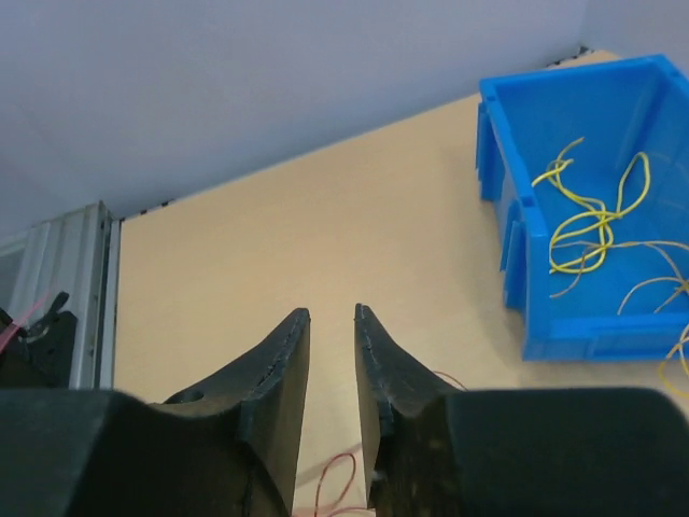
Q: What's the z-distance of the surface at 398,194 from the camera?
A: Approximately 46.5 cm.
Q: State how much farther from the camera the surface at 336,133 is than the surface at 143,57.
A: About 13.4 cm.
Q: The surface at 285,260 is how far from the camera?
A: Close to 43.1 cm.
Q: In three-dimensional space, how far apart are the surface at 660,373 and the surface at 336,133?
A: Somewhere around 46.2 cm.
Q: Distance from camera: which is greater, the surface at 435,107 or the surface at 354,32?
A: The surface at 435,107, I'd say.
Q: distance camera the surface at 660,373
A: Approximately 28.9 cm.
